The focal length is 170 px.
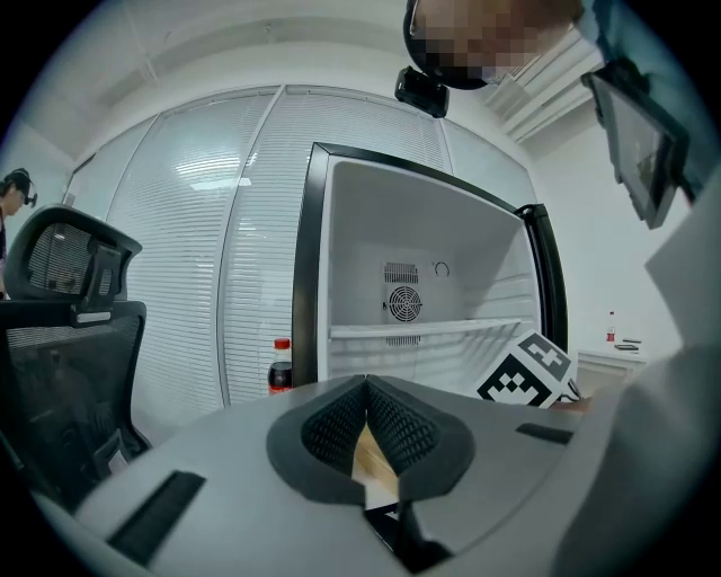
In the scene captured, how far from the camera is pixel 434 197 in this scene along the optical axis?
22.5 cm

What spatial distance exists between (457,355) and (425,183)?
1.380ft

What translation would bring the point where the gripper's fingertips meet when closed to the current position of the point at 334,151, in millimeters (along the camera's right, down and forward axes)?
(-42, -219, 57)

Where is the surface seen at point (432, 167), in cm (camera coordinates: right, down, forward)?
(39.6, -70.2, 80.0)

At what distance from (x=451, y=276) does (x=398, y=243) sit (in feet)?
0.604

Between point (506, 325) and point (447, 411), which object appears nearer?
point (447, 411)

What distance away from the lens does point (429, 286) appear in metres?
0.418

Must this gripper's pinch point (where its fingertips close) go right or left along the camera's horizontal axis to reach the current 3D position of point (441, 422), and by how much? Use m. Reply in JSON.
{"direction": "right", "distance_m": 0.024}

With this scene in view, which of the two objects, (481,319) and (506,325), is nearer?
(506,325)

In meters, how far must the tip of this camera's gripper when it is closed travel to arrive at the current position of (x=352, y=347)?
0.260

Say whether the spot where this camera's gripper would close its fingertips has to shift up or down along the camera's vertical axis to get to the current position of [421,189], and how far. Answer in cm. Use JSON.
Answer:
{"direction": "up", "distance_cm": 19.5}

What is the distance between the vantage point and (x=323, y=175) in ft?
0.531

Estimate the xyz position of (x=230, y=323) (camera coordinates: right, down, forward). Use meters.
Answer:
(-0.512, 0.131, 0.555)

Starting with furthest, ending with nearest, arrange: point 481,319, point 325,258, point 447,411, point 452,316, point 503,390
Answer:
point 452,316, point 481,319, point 503,390, point 325,258, point 447,411

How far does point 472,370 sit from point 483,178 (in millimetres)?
1239

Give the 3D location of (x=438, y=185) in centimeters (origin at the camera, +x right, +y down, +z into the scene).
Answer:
(10.6, -14.6, 20.1)

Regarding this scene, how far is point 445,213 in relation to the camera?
0.260 meters

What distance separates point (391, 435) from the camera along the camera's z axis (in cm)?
7.7

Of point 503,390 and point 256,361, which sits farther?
point 256,361

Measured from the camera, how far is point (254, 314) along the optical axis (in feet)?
1.897

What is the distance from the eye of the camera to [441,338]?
1.328 ft

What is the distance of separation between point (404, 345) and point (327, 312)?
0.962 feet

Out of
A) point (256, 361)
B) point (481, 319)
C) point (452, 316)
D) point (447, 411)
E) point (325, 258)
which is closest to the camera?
point (447, 411)

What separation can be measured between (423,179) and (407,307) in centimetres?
26.6

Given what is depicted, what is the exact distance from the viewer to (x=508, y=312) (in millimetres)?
291

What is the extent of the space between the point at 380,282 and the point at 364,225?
13.9 cm

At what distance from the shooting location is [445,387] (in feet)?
1.285
